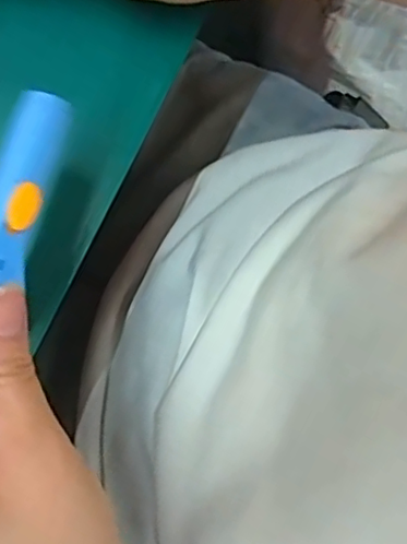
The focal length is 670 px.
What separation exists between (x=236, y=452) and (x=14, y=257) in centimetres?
13.1

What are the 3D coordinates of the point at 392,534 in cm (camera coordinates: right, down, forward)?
(5.4, 7.7, 21.1)

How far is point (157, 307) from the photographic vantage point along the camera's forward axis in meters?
0.363

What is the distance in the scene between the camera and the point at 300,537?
9.44 inches

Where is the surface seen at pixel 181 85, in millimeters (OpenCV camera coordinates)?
(-15, -124, 445)

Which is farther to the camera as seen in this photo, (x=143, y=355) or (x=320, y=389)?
(x=143, y=355)

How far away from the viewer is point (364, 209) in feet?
1.027

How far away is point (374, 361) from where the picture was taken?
243 mm

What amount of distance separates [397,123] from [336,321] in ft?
1.872

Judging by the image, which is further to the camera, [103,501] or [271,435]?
[271,435]

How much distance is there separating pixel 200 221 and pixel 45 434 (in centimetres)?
18.9

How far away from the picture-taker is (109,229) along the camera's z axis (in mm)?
418

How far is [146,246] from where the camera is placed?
376mm

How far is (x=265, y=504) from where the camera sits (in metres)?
0.261

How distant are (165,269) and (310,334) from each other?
0.112 m

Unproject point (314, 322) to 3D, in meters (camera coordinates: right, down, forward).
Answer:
(0.043, 0.020, 0.279)

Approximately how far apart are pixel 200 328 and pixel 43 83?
0.142m

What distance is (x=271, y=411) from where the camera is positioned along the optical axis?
0.282 metres

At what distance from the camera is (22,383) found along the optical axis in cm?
21.3

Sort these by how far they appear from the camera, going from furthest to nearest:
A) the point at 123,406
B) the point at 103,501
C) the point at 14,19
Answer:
the point at 123,406 > the point at 14,19 > the point at 103,501

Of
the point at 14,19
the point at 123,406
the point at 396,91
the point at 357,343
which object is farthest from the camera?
the point at 396,91

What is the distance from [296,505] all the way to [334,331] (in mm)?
65

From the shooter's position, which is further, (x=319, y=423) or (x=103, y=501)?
(x=319, y=423)
